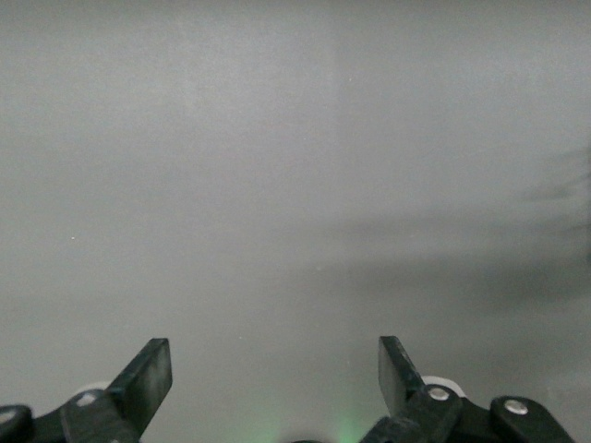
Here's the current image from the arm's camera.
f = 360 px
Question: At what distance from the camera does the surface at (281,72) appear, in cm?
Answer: Roughly 51.2 cm

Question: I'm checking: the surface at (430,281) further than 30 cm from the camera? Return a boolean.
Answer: True

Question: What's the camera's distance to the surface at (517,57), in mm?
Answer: Roughly 505 mm

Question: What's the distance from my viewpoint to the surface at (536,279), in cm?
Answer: Roughly 58.5 cm

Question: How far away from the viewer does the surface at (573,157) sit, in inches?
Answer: Roughly 21.2 in

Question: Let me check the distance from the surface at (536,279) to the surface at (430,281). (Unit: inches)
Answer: Roughly 6.9 in

